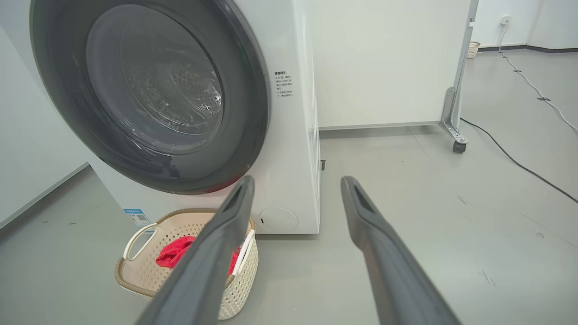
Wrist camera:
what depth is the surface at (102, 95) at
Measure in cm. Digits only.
47.4
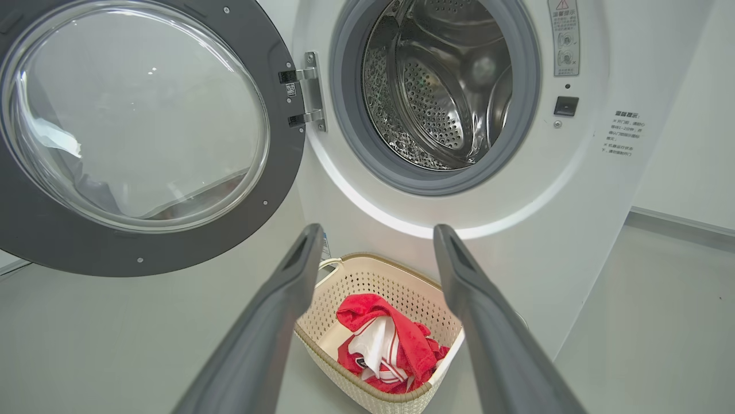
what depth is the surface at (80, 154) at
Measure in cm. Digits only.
30.2
